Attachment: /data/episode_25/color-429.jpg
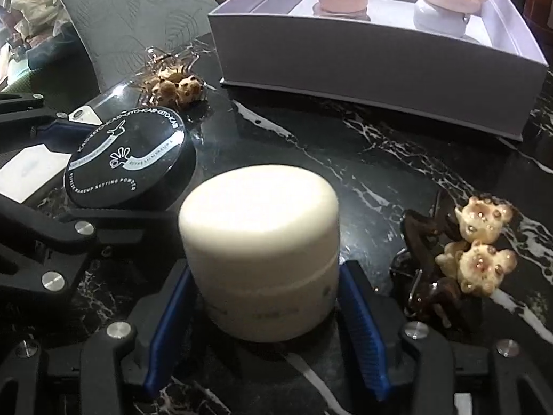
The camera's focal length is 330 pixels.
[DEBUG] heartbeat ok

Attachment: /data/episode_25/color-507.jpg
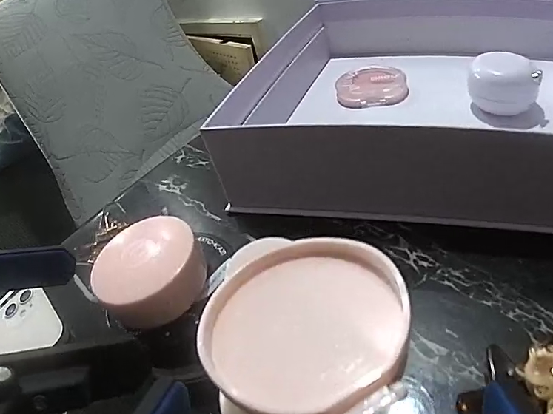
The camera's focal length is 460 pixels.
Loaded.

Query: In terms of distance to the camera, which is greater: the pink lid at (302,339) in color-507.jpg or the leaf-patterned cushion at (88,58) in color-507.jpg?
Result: The leaf-patterned cushion
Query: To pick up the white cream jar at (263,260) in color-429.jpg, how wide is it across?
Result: 5 centimetres
